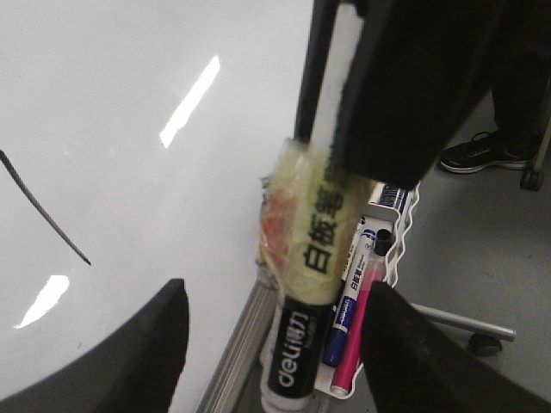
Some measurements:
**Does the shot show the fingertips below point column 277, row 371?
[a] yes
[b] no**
[b]

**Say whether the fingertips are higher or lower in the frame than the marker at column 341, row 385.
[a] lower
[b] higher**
[b]

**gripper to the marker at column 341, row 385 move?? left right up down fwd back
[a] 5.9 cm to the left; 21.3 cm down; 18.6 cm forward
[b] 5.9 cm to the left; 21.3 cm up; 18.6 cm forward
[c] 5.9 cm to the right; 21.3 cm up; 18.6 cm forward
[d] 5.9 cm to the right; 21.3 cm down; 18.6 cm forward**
[d]

